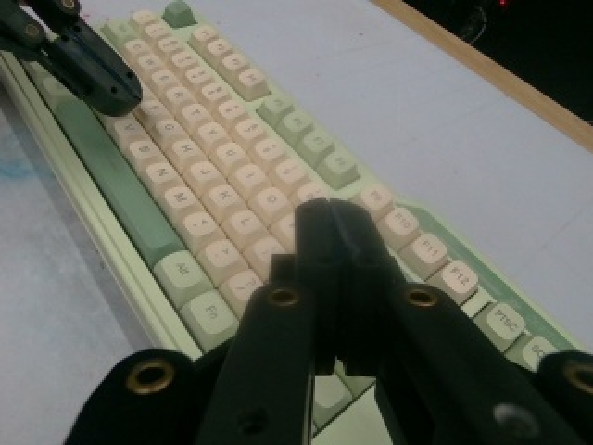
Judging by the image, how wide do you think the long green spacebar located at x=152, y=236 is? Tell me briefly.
To grasp the long green spacebar located at x=152, y=236, the gripper must open about 0.017m.

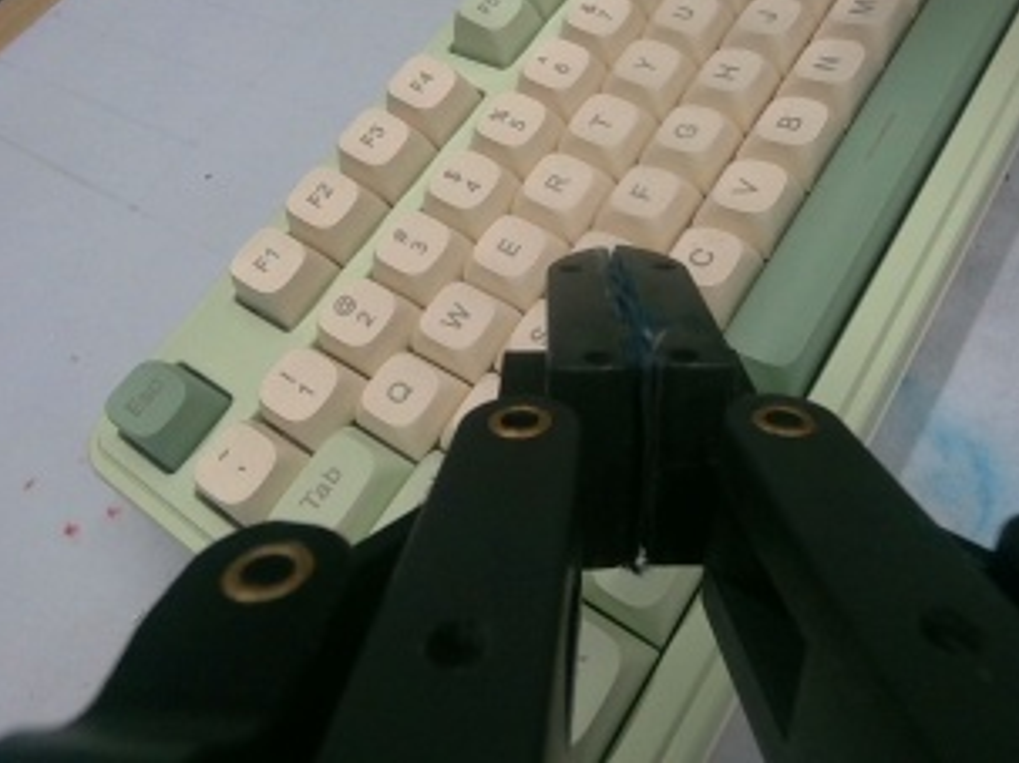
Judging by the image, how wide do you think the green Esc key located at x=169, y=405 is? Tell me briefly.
To grasp the green Esc key located at x=169, y=405, the gripper must open about 0.019m.

